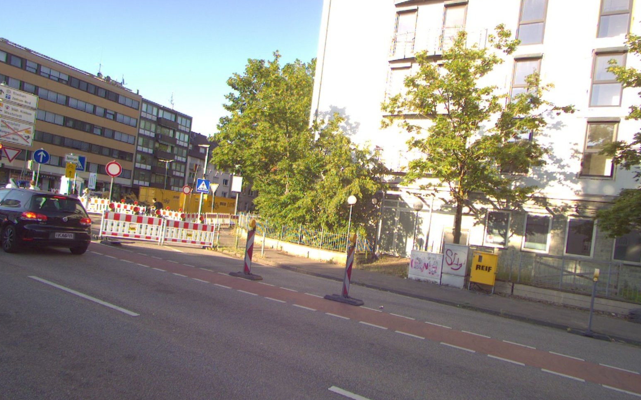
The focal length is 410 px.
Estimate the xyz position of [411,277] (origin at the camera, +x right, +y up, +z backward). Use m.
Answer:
(3.18, -2.61, -14.21)

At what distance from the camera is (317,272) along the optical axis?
13461mm

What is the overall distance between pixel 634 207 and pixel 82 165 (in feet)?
77.8

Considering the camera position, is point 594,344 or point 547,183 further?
point 547,183

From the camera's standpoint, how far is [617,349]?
7985mm

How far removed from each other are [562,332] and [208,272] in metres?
8.59

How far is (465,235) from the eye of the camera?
16754mm

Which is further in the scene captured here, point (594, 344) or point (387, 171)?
point (387, 171)

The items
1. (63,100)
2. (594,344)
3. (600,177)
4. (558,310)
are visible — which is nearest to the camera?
(594,344)

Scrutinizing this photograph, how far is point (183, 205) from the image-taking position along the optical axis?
46.8 m

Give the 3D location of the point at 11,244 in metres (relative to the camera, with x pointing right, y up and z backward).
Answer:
(-6.96, -0.96, -9.00)

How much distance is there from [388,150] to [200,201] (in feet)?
109

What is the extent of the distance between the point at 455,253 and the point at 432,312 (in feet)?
15.8

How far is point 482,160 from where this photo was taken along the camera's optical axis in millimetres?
15220

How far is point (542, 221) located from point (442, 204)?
4.23 meters

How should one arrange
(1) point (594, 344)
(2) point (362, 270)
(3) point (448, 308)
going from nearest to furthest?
(1) point (594, 344), (3) point (448, 308), (2) point (362, 270)

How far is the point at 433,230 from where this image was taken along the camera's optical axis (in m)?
19.6

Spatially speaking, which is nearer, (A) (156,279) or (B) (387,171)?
(A) (156,279)

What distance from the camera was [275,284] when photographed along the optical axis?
10.2 meters

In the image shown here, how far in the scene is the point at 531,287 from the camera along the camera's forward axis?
12.7 m

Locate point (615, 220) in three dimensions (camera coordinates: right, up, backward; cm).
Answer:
(914, -63, -1277)

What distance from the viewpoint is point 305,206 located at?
1791 centimetres

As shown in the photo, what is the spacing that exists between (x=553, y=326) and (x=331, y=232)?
11.3 m
